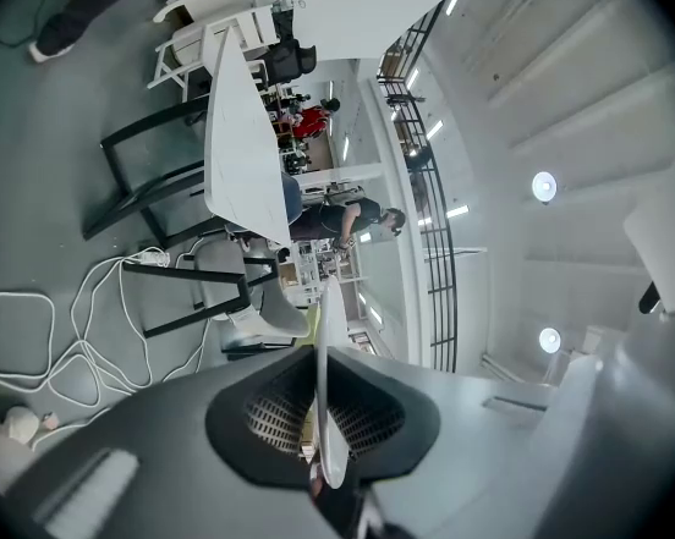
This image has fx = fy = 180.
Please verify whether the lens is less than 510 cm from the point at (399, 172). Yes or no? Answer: yes
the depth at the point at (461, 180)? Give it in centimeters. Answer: 439.0 cm
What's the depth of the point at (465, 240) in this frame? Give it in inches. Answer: 193.7 in
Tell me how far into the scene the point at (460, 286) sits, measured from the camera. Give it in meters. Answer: 4.294 m
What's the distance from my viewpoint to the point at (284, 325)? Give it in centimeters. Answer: 90.8 cm
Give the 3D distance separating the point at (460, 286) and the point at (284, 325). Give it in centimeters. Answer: 478.2 cm
